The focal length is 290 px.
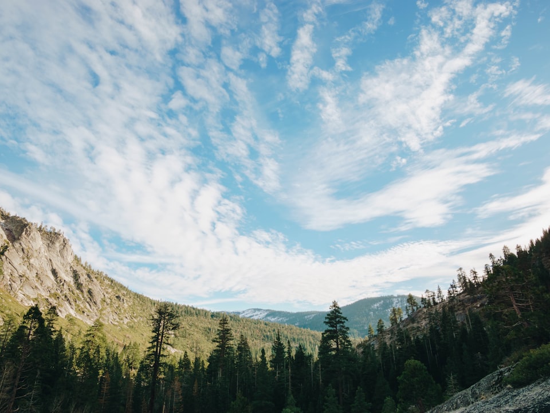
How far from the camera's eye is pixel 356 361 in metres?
67.7

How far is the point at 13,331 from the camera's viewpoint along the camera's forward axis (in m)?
59.9

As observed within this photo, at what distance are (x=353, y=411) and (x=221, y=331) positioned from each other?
2730 centimetres

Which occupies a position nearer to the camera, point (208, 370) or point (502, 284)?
point (502, 284)

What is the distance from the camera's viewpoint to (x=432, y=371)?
76.8 metres

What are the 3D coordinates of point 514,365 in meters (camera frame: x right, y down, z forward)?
(20.71, 13.73, 25.30)

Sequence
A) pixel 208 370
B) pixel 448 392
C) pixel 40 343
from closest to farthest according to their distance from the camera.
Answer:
pixel 448 392
pixel 40 343
pixel 208 370

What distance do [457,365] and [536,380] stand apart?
56395 millimetres

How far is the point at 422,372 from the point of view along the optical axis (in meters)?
39.1

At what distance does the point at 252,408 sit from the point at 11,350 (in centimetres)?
4190

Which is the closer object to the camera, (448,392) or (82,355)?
(448,392)

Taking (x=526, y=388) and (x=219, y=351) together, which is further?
(x=219, y=351)

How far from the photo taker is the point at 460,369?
63.6 meters

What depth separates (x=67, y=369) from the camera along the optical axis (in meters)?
67.0

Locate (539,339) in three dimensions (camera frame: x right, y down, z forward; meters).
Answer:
(25.97, 13.08, 28.80)

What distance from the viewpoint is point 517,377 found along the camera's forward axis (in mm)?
21039

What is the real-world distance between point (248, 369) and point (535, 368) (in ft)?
223

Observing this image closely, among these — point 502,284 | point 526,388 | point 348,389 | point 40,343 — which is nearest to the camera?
point 526,388

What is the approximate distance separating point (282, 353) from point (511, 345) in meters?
48.6

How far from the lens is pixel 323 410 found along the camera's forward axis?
5343cm

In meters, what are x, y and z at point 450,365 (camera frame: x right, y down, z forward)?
(38.27, 34.64, 63.96)

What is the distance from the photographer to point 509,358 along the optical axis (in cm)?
2969

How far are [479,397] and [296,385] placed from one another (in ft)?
168
